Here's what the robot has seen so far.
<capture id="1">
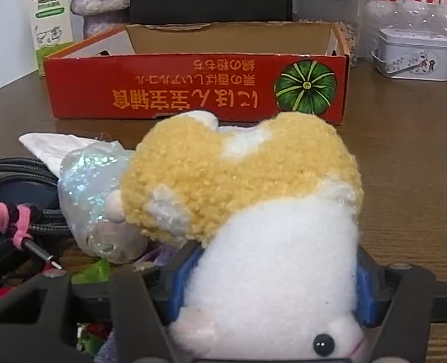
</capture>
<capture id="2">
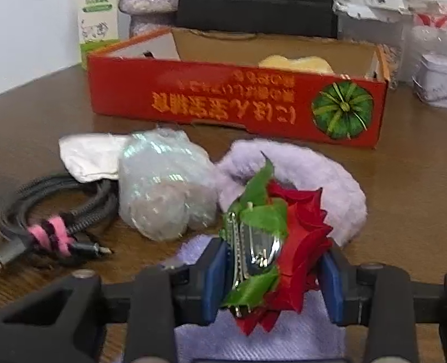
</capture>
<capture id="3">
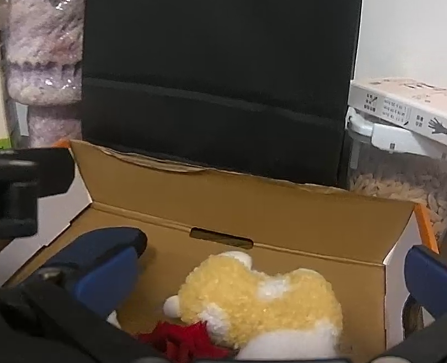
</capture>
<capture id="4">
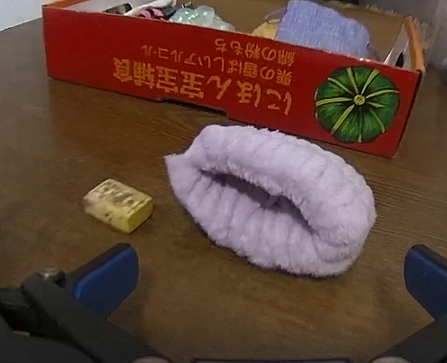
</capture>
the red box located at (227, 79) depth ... 0.295 m
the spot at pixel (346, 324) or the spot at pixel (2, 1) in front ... The spot at pixel (346, 324)
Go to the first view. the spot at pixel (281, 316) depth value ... 0.095 m
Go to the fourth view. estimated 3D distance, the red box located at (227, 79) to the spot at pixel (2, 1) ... 0.860 m
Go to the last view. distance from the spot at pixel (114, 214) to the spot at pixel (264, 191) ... 0.077 m
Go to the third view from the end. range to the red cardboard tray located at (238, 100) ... 0.400 m
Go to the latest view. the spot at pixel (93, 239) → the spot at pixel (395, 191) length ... 0.187 m
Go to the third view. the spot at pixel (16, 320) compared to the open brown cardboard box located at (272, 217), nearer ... The spot at pixel (16, 320)
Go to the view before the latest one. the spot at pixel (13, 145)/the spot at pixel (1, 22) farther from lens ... The spot at pixel (13, 145)
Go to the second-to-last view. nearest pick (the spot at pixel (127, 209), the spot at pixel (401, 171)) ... The spot at pixel (401, 171)
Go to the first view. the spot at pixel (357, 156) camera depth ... 0.330 m
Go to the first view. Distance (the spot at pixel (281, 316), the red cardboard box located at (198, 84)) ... 0.323 m
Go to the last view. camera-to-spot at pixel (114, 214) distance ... 0.203 m
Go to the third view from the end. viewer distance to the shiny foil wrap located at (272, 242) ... 0.130 m
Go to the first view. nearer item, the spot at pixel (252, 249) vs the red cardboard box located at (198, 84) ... The spot at pixel (252, 249)
